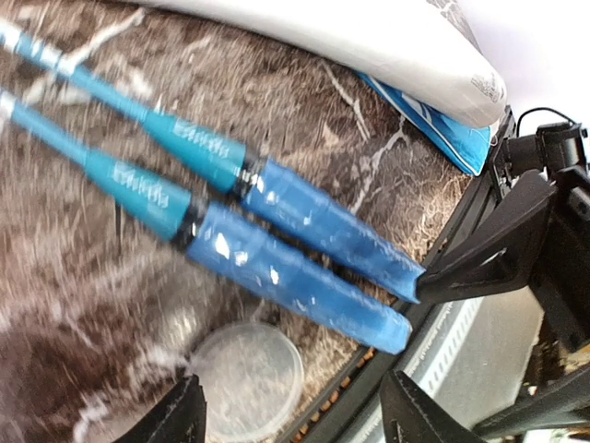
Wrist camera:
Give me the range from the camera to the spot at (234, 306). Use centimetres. Maybe 14.6 centimetres.
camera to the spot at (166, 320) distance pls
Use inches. I'd estimate 5.0 inches.
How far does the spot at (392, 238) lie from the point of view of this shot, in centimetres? Looks like 22.3 centimetres.
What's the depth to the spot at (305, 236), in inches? Estimated at 5.8 inches.
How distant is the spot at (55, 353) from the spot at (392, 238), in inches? Estimated: 8.5 inches.
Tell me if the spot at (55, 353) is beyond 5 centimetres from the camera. Yes.
